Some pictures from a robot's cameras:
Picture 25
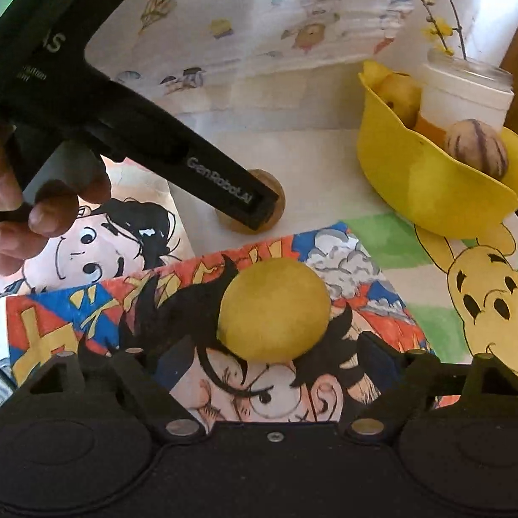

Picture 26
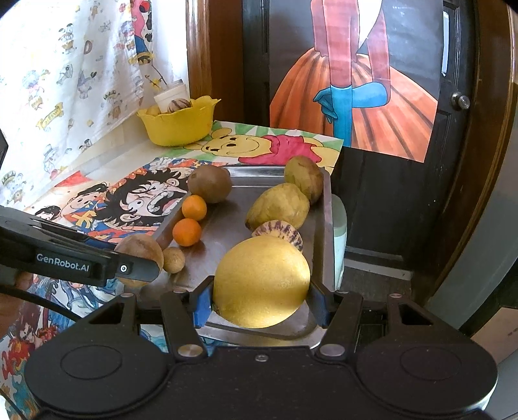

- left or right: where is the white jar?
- Left
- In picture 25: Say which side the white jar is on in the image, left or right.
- Right
